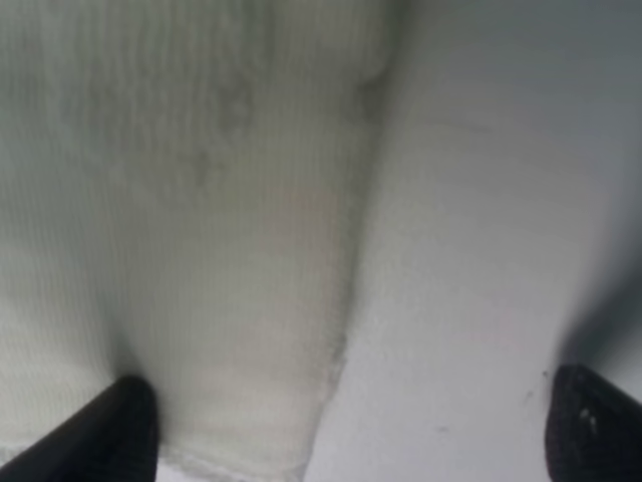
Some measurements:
The range from the camera to the spot at (310, 319) is 11 centimeters.
From the spot at (483, 410) to the spot at (537, 239) it is 4 centimeters.
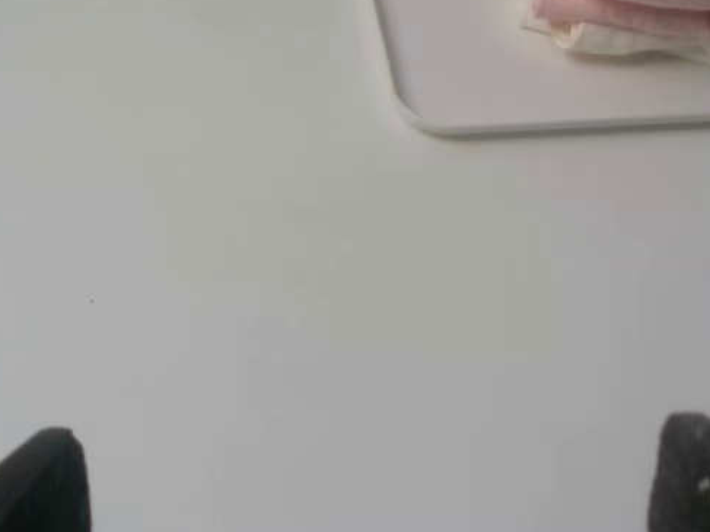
The range from the camera to the spot at (137, 314) is 44 centimeters.
From the spot at (602, 531) to the spot at (331, 213) it is 21 centimeters.
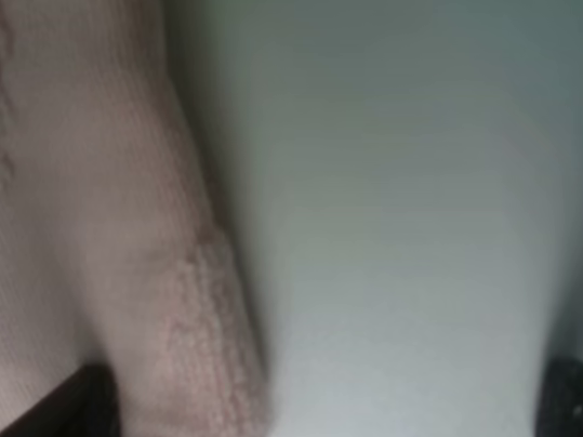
The range from the camera to the spot at (456, 217) is 11 centimeters.
From the spot at (578, 332) to the spot at (446, 159) it is 4 centimeters.
